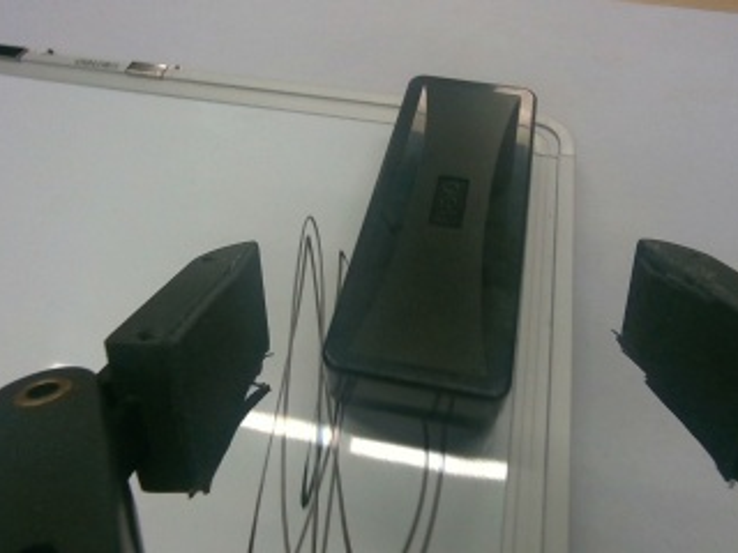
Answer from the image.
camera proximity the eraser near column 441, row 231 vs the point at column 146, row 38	The eraser near column 441, row 231
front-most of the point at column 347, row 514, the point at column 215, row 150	The point at column 347, row 514
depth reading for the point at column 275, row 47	0.270 meters
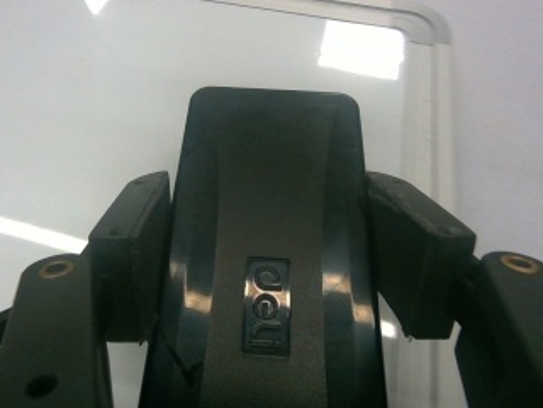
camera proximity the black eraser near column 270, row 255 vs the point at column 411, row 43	The black eraser near column 270, row 255
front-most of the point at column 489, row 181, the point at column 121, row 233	The point at column 121, row 233
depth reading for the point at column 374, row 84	0.155 meters
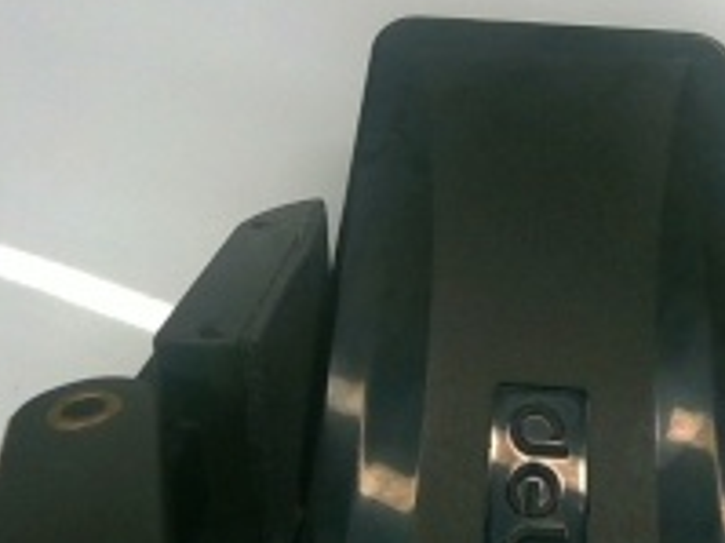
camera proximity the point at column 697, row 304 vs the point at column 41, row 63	The point at column 697, row 304
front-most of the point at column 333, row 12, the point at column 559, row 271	The point at column 559, row 271
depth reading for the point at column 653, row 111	0.095 meters
